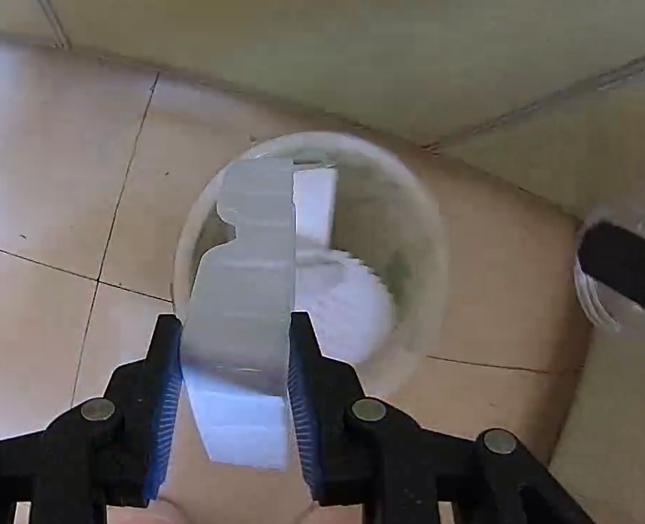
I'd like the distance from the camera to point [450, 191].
41.7 cm

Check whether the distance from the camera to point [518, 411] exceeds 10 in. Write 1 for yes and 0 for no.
1

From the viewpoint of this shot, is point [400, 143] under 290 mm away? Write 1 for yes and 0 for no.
0

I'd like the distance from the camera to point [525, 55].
22.5 cm

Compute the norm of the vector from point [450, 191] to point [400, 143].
7.0 cm

